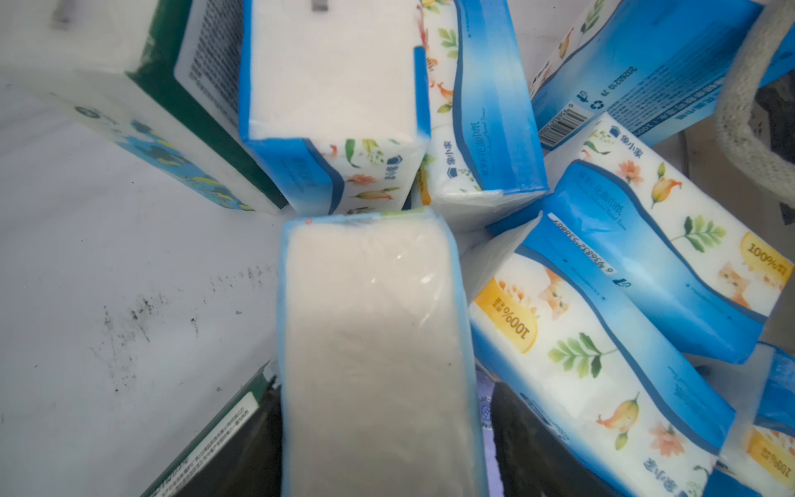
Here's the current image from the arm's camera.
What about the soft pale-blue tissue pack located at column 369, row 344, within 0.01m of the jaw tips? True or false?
false
